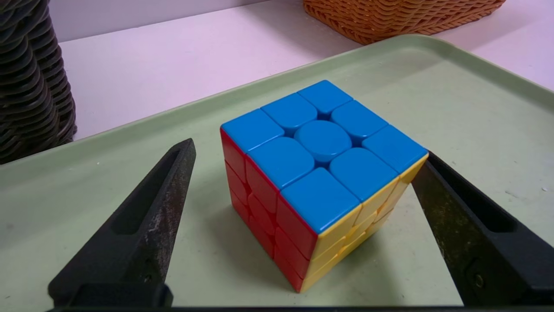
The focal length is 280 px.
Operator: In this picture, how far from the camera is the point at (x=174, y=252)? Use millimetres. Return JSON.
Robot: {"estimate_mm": 127}
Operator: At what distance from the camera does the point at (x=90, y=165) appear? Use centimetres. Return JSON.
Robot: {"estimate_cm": 15.6}
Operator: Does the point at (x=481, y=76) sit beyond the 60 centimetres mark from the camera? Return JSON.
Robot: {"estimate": false}
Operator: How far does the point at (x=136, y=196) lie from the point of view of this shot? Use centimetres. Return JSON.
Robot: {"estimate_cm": 8.6}
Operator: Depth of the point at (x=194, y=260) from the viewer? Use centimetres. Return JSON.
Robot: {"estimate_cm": 12.5}
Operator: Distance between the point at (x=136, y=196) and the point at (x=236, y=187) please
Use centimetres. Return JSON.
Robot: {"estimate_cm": 4.4}
